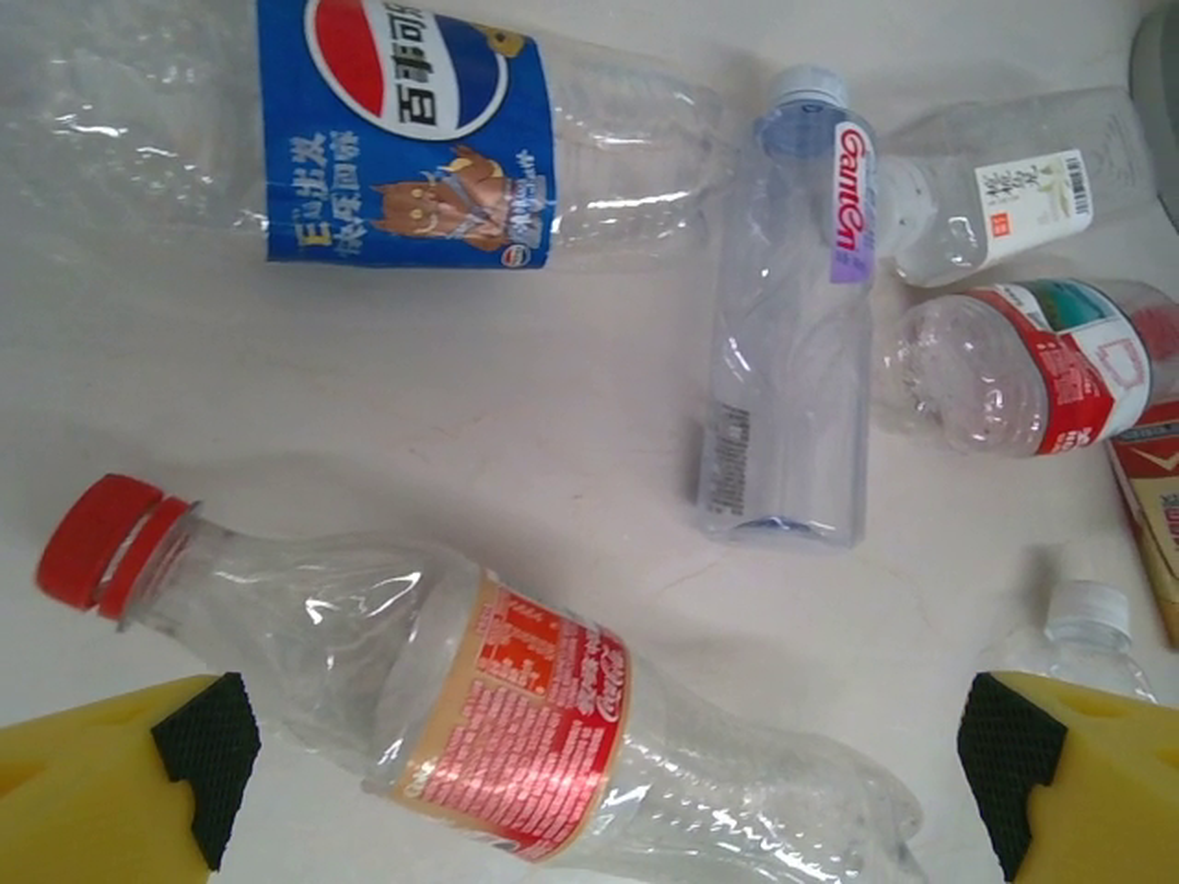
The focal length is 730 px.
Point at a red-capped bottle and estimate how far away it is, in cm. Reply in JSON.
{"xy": [461, 709], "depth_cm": 15.9}
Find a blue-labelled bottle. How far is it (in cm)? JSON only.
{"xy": [406, 131], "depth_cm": 18.6}
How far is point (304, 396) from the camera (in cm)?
20.8
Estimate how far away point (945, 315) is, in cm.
29.0
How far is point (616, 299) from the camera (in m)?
0.262
